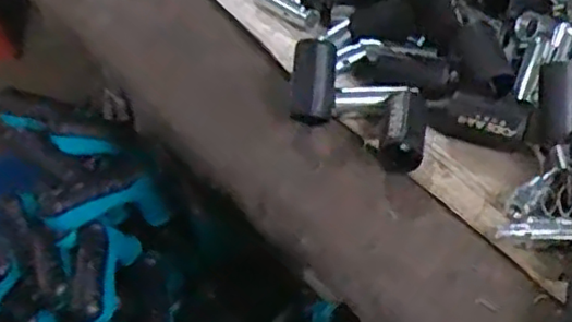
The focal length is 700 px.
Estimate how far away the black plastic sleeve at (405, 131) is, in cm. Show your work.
Edge pixels: (409, 90), (397, 173)
True span ~ 6.5 cm
Span in the image = sqrt((409 - 397)**2 + (173 - 90)**2) = 84 px
Distance from the camera = focal length * true span / span in the image = 700 * 6.5 / 84 = 54.2 cm
